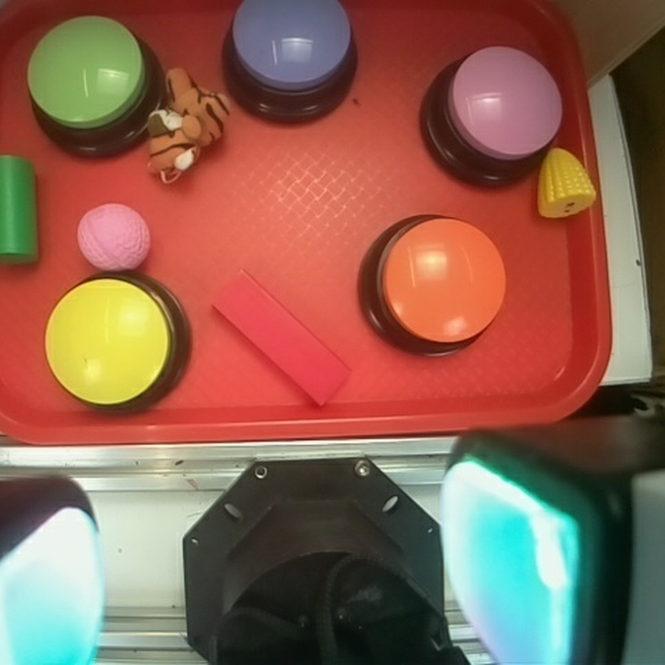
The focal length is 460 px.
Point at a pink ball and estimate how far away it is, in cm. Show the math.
Position in the image: (112, 236)
Opposite edges: (78, 237), (150, 237)
Size in pixels = 150 - 78 = 72 px
Physical size ≈ 4.1 cm
Depth = focal length * physical size / size in pixels = 460 * 4.1 / 72 = 26.2 cm
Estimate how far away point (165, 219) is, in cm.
29.8
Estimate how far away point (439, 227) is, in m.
0.271
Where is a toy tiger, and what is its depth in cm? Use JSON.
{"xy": [186, 123], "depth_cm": 26.2}
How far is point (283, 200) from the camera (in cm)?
30.0
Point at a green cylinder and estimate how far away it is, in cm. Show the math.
Position in the image: (13, 208)
Opposite edges: (11, 155), (11, 262)
Size in pixels = 262 - 155 = 107 px
Physical size ≈ 6.5 cm
Depth = focal length * physical size / size in pixels = 460 * 6.5 / 107 = 27.9 cm
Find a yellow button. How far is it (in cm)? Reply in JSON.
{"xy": [112, 342], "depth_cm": 25.5}
